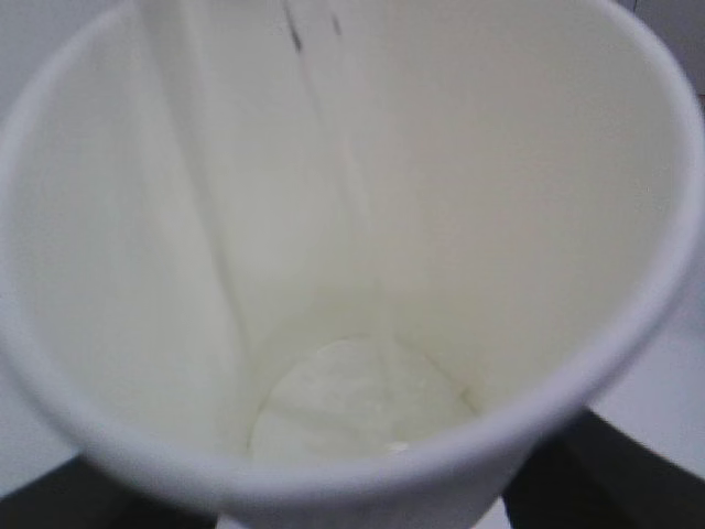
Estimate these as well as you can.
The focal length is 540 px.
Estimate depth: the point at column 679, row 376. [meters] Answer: Approximately 0.294 meters.
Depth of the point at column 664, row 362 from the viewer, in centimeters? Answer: Approximately 30.3 centimeters.
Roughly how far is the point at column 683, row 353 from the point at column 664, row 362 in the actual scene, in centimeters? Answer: Approximately 1.2 centimeters.
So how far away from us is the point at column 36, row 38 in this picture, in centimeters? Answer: Approximately 50.5 centimeters.
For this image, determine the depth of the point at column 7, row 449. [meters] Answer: Approximately 0.312 meters.
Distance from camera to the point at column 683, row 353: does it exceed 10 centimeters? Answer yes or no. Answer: Yes.
